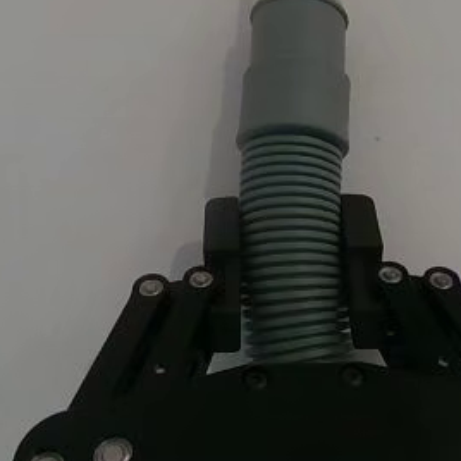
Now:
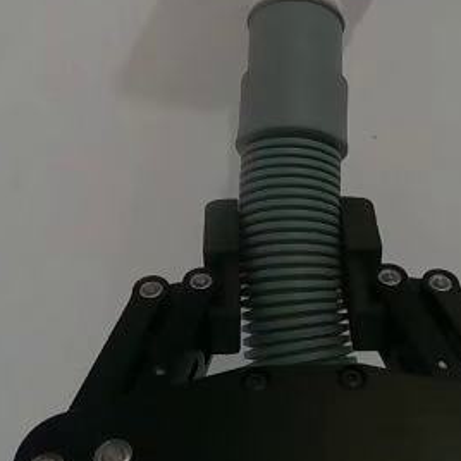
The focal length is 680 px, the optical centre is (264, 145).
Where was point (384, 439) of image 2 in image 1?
on the gripper
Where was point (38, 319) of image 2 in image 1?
out of view
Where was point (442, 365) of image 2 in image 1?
on the gripper
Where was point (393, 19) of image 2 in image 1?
out of view
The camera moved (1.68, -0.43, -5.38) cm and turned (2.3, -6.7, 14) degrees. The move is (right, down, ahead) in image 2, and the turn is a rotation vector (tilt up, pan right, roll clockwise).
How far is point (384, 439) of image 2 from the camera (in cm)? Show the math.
In image 1: it moves with the camera, so can't triangulate
Depth: about 9.4 cm
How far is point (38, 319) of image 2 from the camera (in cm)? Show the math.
In image 1: out of view, so can't triangulate
Depth: about 19.3 cm
